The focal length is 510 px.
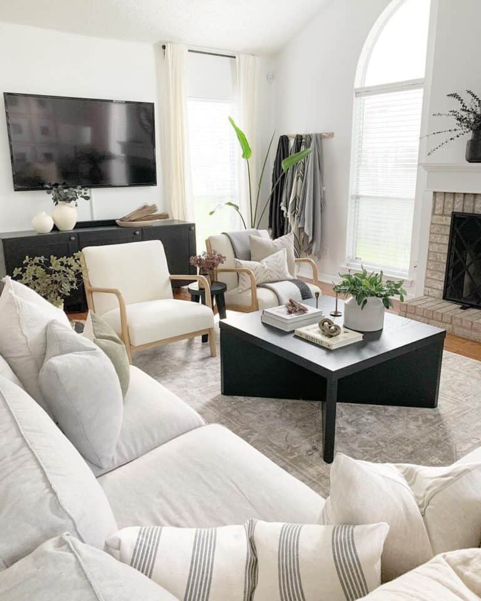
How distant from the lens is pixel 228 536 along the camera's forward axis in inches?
39.6

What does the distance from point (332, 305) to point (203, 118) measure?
10.9 ft

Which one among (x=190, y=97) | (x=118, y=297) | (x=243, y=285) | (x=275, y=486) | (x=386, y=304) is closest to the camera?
(x=275, y=486)

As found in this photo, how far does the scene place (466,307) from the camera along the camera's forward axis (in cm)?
423

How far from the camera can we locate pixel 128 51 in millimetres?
5059

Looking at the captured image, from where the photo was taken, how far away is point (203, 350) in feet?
12.4

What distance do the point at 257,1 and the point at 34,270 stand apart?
3685 mm

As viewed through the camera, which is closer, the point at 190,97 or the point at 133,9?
the point at 133,9

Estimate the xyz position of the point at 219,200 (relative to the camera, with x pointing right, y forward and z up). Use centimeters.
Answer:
(-25, 604, 119)

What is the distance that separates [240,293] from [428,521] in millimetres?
3031

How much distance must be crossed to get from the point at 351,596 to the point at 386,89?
16.5ft

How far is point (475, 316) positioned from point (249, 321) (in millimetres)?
2096

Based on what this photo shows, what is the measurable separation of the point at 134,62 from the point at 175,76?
43 cm

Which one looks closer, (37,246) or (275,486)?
(275,486)

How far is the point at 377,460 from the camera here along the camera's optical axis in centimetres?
235

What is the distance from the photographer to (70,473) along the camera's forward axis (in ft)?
3.31

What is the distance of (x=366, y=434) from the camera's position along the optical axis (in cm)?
259

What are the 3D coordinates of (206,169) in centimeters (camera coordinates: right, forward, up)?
(-39, 585, 151)

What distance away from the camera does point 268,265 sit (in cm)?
401

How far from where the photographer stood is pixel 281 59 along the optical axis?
5957 millimetres

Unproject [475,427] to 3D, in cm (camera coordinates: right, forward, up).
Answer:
(122, 264, -66)

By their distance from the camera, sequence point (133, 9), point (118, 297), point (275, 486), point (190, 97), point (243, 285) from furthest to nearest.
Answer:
point (190, 97) → point (133, 9) → point (243, 285) → point (118, 297) → point (275, 486)

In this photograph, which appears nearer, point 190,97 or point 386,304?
point 386,304
